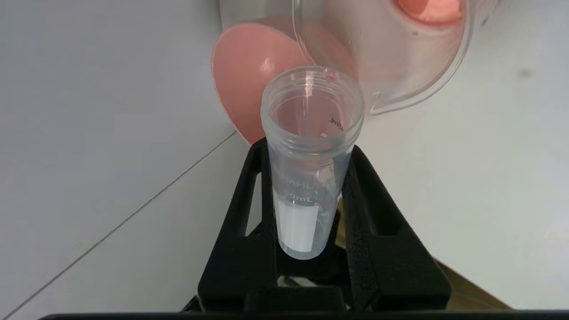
(1) the depth at the surface at column 414, row 157?
A: 24in
B: 2in
C: 11in
D: 5in
Solution: C
(2) the depth at the surface at column 535, row 57?
A: 7in
B: 11in
Solution: A
(3) the depth at the surface at column 63, row 210?
A: 12in
B: 48in
C: 24in
Solution: A
(4) the depth at the surface at column 476, row 130?
A: 9in
B: 13in
Solution: A
